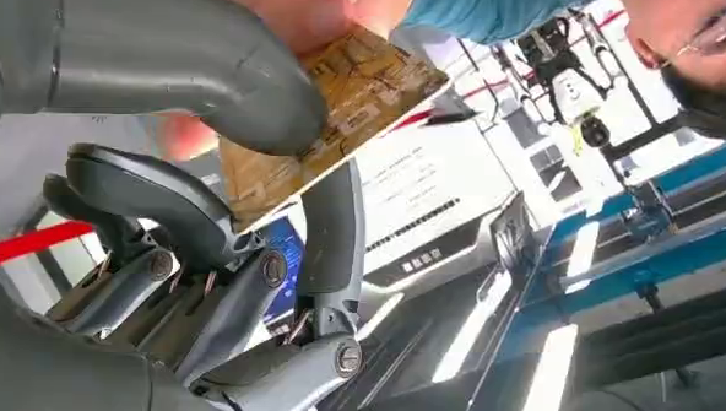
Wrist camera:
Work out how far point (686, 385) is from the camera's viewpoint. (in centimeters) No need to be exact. Approx. 306 centimeters.
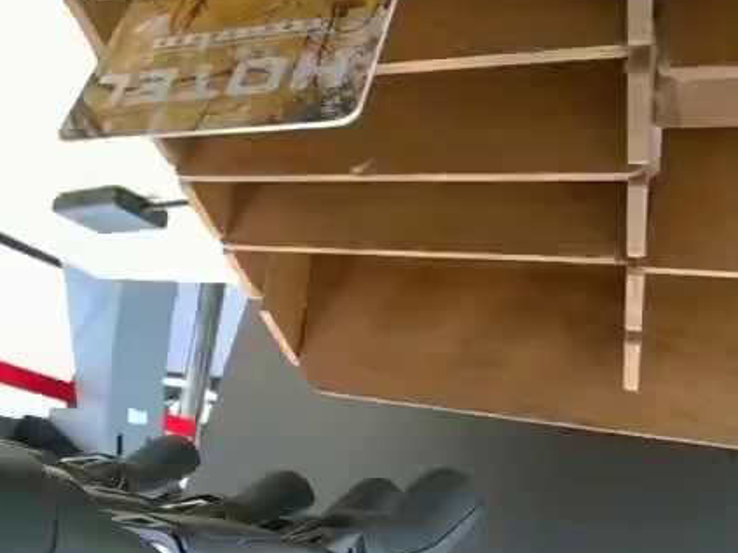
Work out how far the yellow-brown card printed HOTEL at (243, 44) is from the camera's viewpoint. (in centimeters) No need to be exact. Approx. 12 centimeters.
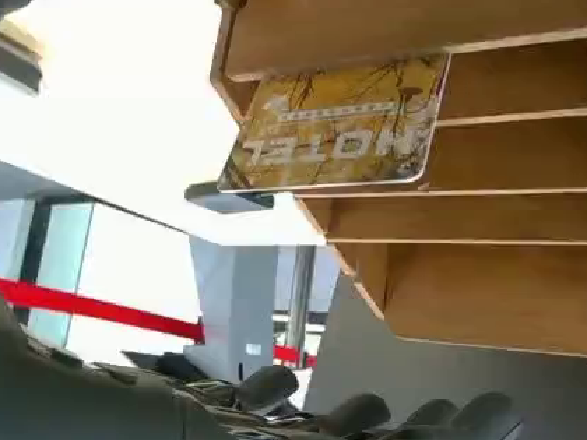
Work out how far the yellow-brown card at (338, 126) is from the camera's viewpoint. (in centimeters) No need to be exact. Approx. 15 centimeters.
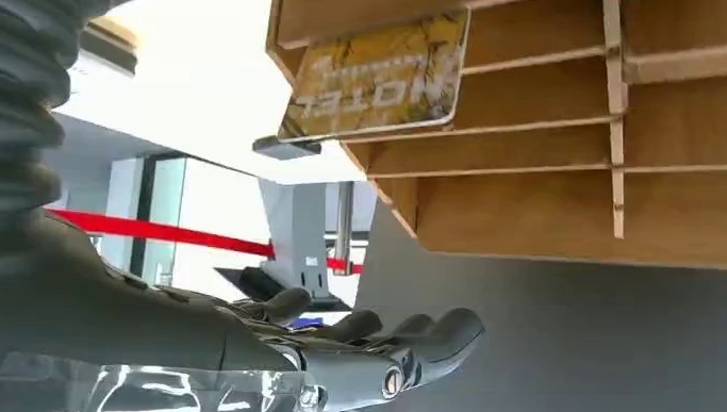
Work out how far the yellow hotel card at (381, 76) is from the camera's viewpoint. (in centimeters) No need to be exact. Approx. 13 centimeters.
